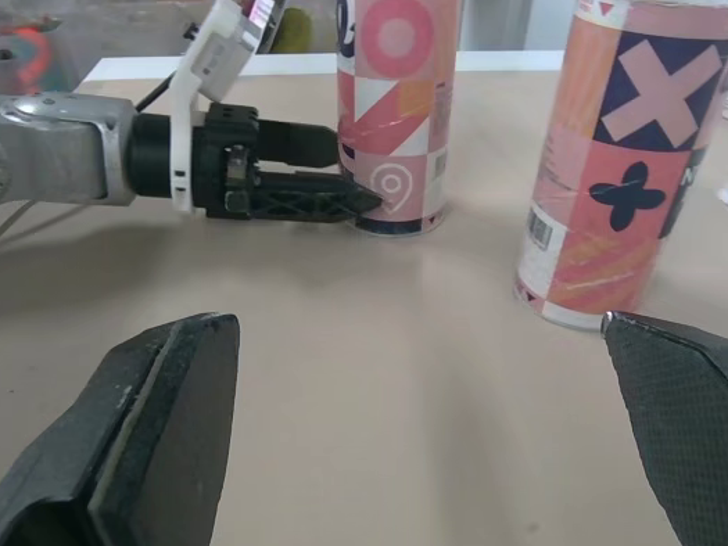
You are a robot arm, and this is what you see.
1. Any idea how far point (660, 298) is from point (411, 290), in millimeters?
Somewhere around 135 millimeters.
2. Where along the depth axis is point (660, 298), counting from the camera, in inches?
It's 11.3 inches away.
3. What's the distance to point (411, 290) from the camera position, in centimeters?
Roughly 28.6 centimeters from the viewpoint.
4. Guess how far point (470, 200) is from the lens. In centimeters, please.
It's roughly 37.2 centimeters from the lens.
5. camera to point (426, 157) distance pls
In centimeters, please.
31.5 centimeters from the camera.
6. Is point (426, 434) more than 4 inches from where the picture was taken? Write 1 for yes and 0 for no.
1
